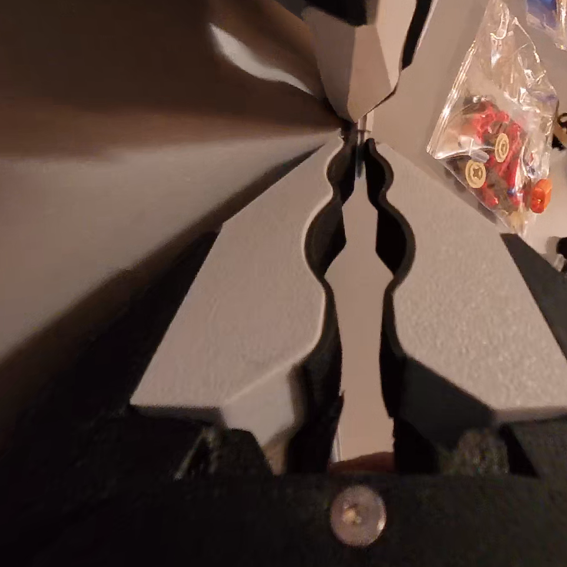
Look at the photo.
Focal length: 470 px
The surface at (417, 133) from the surface at (219, 426), distance?
0.138m
Compute the depth of the surface at (417, 133) in camera coordinates.
0.169m
What distance is the surface at (536, 533) from the camera at?
0.051m
How far back from the lens is the surface at (321, 36)?
0.090m
how far the surface at (189, 293) from the surface at (129, 281)
0.034m
Range to the surface at (129, 281)?
0.115m
Please report the distance between the lens and the surface at (219, 426).
0.070m
Pick the nearer of the surface at (189, 293) and the surface at (332, 113).
The surface at (189, 293)
